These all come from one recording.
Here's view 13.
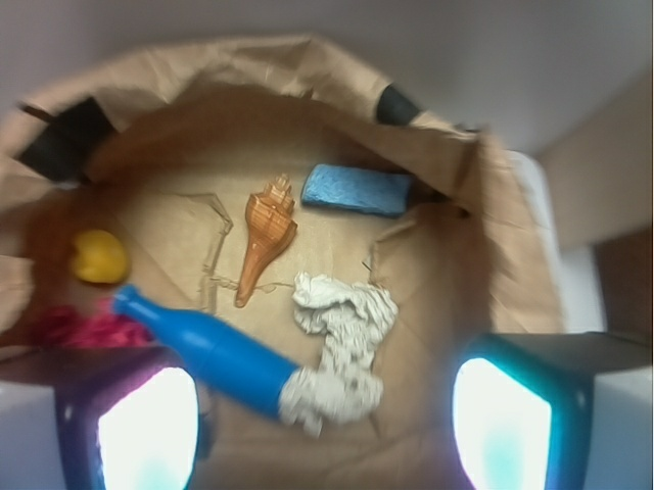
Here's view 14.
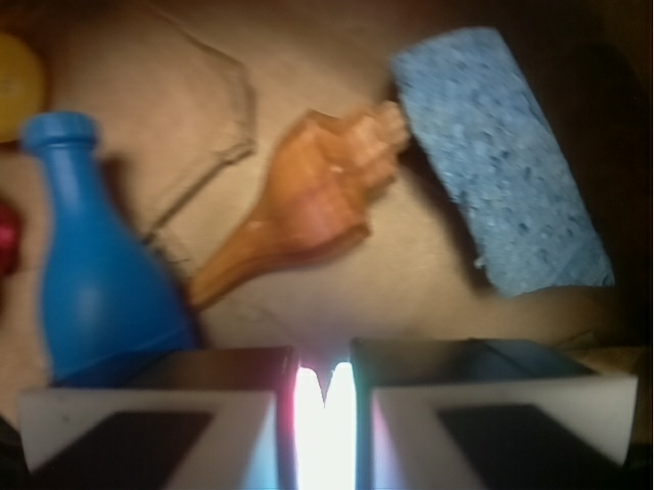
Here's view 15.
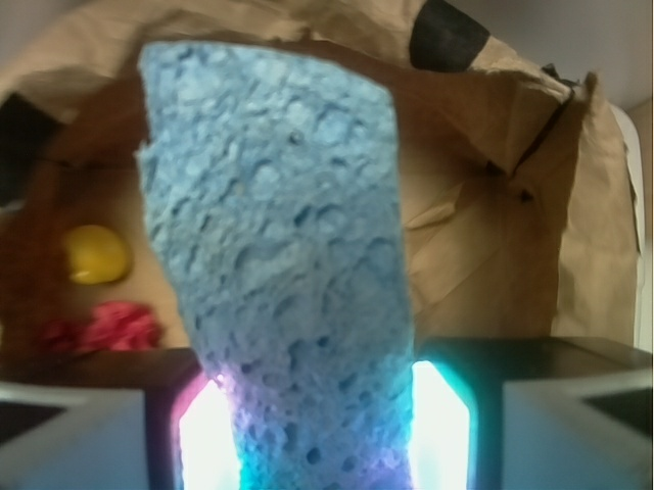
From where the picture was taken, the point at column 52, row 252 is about 174 millimeters away.
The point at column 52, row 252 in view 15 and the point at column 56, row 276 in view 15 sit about 13 millimeters from each other.
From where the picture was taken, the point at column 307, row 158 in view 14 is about 81 millimeters away.
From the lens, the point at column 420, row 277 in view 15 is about 182 millimeters away.
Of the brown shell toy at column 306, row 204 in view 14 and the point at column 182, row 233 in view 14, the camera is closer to the brown shell toy at column 306, row 204 in view 14.
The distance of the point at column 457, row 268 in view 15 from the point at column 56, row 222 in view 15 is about 220 millimeters.
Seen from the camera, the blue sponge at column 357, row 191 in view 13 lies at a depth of 227 millimeters.
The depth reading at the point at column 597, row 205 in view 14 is 103 millimeters.
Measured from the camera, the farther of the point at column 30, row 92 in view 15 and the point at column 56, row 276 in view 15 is the point at column 56, row 276 in view 15.
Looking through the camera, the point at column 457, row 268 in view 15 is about 178 millimeters away.
